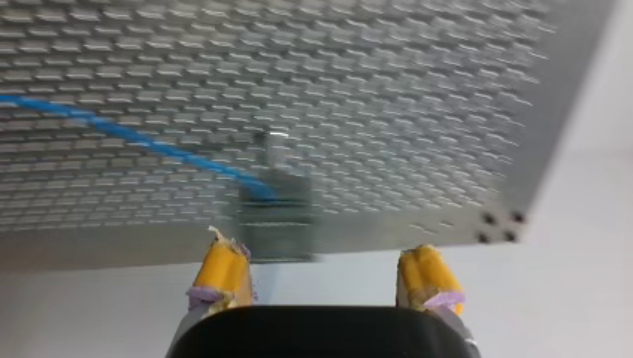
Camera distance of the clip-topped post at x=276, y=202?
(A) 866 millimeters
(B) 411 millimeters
(B) 411 millimeters
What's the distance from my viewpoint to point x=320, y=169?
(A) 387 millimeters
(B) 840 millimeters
(A) 387 millimeters
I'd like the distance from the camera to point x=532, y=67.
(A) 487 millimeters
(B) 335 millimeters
(B) 335 millimeters
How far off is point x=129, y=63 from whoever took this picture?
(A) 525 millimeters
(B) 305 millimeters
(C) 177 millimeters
(B) 305 millimeters
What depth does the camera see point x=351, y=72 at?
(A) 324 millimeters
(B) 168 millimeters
(A) 324 millimeters
